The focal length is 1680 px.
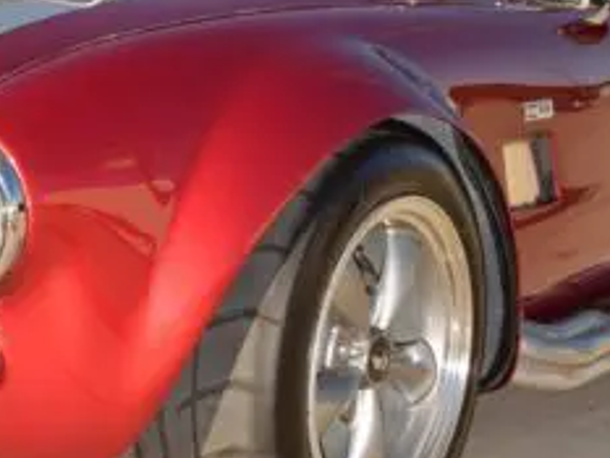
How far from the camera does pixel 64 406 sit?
230 cm

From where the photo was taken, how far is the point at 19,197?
7.27 ft

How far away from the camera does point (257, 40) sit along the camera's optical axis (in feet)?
8.74

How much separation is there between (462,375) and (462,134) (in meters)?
0.44

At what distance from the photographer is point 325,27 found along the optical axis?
2833mm

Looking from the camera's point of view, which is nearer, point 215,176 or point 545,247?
point 215,176

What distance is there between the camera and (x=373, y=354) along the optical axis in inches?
114

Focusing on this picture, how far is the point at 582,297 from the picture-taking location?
3.64m

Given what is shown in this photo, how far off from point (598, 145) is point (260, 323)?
1264mm

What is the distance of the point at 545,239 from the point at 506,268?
10.4 inches

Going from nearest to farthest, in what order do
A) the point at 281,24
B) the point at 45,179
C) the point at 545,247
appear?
the point at 45,179 → the point at 281,24 → the point at 545,247

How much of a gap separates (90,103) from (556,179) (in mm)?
1259

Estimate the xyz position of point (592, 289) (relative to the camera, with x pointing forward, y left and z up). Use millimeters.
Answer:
(3683, -616, -130)

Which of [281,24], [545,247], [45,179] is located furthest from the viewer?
[545,247]

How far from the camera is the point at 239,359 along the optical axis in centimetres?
249

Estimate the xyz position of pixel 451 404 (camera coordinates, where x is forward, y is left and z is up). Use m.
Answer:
(3.05, -0.26, -0.32)

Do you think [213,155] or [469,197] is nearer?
[213,155]

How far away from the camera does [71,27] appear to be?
276 centimetres

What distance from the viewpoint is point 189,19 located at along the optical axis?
9.18ft

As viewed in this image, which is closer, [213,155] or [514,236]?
[213,155]

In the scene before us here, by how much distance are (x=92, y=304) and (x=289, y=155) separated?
39 cm

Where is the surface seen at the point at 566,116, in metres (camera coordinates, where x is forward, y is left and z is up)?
(3.39, -0.51, 0.22)

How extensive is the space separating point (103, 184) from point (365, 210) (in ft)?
1.62
